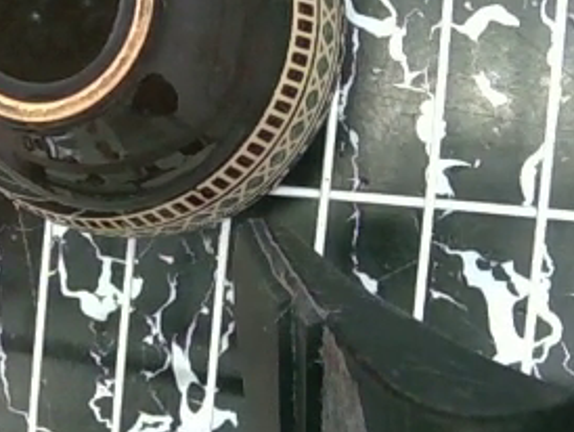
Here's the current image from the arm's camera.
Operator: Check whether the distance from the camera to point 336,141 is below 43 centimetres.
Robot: yes
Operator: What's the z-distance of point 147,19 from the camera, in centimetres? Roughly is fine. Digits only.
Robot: 16
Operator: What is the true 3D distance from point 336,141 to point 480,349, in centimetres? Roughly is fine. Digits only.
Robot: 7
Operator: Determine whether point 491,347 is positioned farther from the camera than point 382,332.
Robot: yes
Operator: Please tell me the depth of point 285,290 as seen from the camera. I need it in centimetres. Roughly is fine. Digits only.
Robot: 11
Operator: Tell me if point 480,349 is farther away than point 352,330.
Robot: yes
